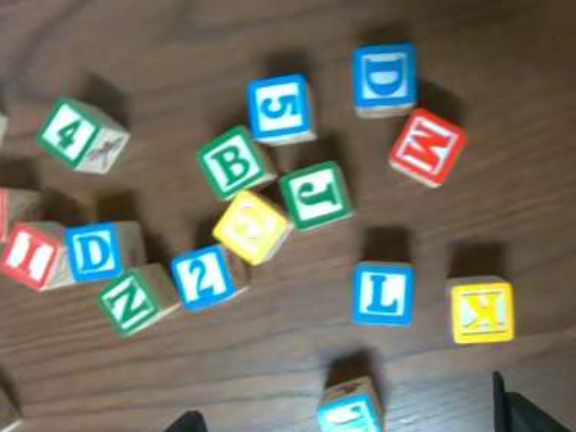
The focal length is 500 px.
Input: Measure the width of the yellow-topped block at pixel (253, 227) from the image. (Unit: centimetres) Roughly is fine. Tell me briefly.
Output: 3 cm wide.
